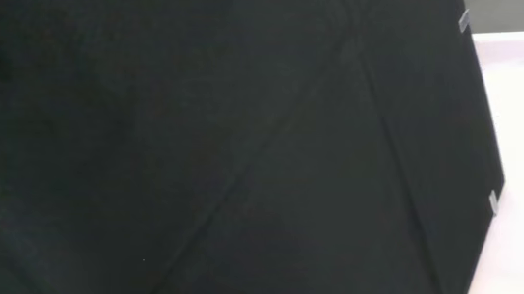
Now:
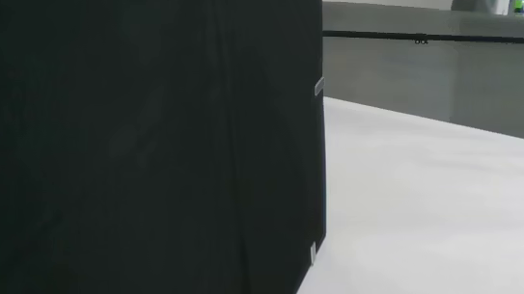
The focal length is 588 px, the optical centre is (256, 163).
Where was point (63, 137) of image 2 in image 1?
[209, 127]
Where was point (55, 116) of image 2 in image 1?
[198, 108]
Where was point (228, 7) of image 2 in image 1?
out of view
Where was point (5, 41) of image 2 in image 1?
[137, 47]
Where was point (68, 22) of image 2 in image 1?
[190, 15]
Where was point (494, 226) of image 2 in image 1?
out of view
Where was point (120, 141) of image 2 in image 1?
[263, 121]
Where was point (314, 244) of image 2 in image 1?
[493, 192]
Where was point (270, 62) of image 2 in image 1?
[403, 7]
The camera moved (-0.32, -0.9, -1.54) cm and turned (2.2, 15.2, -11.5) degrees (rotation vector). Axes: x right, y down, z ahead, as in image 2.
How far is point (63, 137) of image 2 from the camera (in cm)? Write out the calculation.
In image 1: (209, 127)
Lens distortion: small
Without the rotation = (209, 127) rotated by (-2.2, -15.2, 11.5) degrees = (53, 123)
Shift in y = 123 - 137 = -14 px
Pixels from centre = 123 - 163 = -40 px
Depth = (focal length · move down - pixels from centre · move ahead) / shift = (588 · (-0.9) - (-40) · (-1.54)) / (-14) = (-529.2 - 61.6) / (-14) = -590.8 / (-14) = 42.2 cm
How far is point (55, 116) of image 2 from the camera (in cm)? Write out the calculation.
In image 1: (198, 108)
Lens distortion: small
Without the rotation = (198, 108) rotated by (-2.2, -15.2, 11.5) degrees = (45, 101)
Shift in y = 101 - 116 = -15 px
Pixels from centre = 101 - 163 = -62 px
Depth = (focal length · move down - pixels from centre · move ahead) / shift = (588 · (-0.9) - (-62) · (-1.54)) / (-15) = (-529.2 - 95.48) / (-15) = -624.68 / (-15) = 41.6 cm
